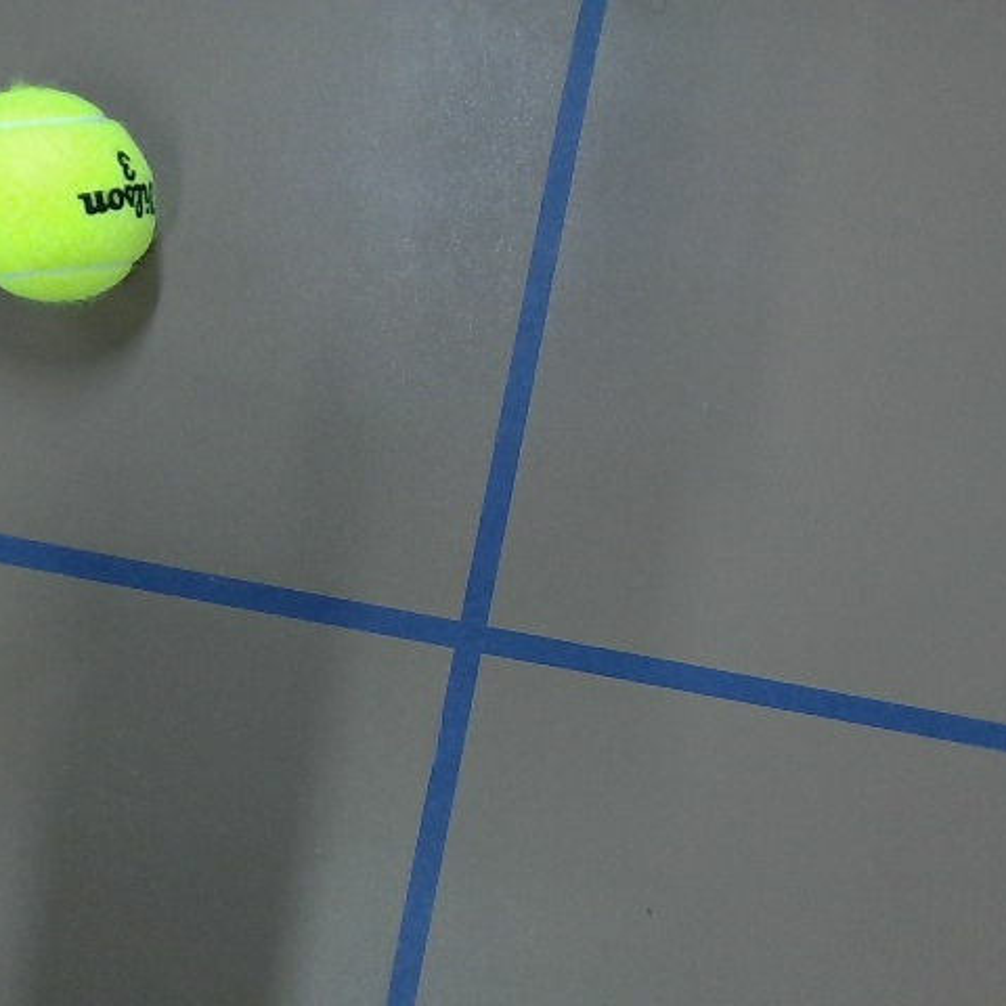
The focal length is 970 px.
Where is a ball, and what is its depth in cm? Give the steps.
Location: (47, 187)
Edges: (45, 89), (45, 300)
Apparent size = 300 − 89 = 211 px
Real size ≈ 6.7 cm
Depth = focal length × real size / apparent size = 970 × 6.7 / 211 = 30.8 cm
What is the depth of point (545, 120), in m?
0.382
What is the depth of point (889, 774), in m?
0.362
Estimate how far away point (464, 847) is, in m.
0.347
